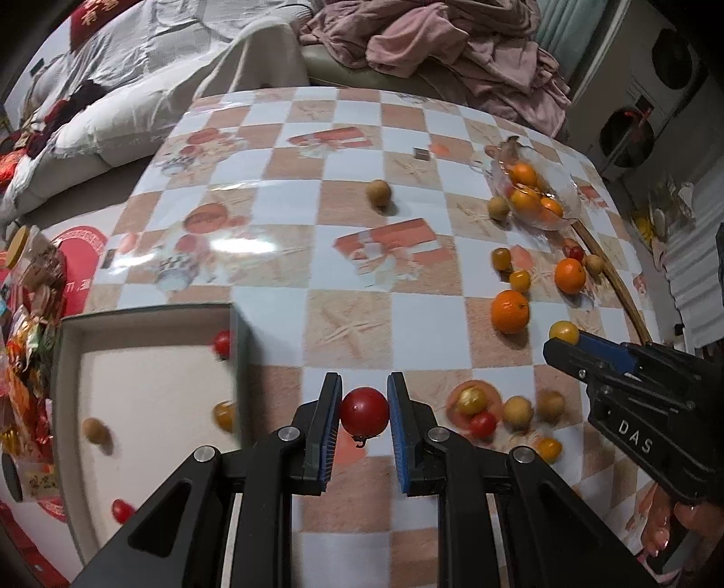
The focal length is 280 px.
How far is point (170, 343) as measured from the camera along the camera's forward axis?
7.40 inches

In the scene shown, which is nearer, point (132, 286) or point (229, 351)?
point (229, 351)

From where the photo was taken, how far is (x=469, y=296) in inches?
9.20

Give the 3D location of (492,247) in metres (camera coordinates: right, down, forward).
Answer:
(0.131, -0.062, 0.258)

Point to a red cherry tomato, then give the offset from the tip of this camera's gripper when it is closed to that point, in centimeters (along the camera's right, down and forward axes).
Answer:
(364, 410), offset (0.0, 0.6, -2.3)

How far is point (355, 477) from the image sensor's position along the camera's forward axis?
0.172 meters

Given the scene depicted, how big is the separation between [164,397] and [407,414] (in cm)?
19.5

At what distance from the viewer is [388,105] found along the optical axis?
33.6 cm

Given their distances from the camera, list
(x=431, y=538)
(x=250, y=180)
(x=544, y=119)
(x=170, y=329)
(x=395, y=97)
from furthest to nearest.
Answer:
(x=544, y=119) > (x=395, y=97) > (x=250, y=180) > (x=170, y=329) > (x=431, y=538)

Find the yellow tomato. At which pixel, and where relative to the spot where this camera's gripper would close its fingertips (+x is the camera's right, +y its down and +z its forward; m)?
(564, 332), offset (0.134, -0.019, 0.021)

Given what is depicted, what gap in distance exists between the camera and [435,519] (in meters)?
0.162

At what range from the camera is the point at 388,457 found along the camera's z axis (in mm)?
179

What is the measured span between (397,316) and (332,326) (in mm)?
52

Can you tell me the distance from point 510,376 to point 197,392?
25.3cm

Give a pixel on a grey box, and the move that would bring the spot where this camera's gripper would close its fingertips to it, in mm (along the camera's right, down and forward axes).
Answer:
(150, 398), offset (-173, 38, 37)

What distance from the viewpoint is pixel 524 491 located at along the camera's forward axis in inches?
1.89

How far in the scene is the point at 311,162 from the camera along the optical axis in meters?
0.278

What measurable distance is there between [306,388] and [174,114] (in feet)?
3.588

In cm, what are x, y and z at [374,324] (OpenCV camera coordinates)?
(0.8, 1.2, 21.6)
